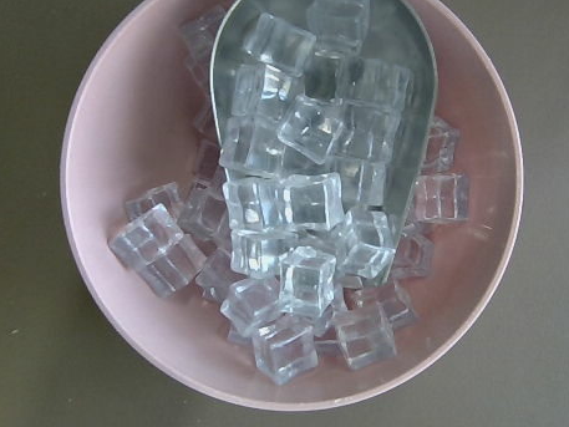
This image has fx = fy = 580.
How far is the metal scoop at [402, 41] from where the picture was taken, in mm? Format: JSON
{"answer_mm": 249}
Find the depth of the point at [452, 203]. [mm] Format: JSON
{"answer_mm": 289}
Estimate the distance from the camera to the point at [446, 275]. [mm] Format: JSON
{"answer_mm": 285}
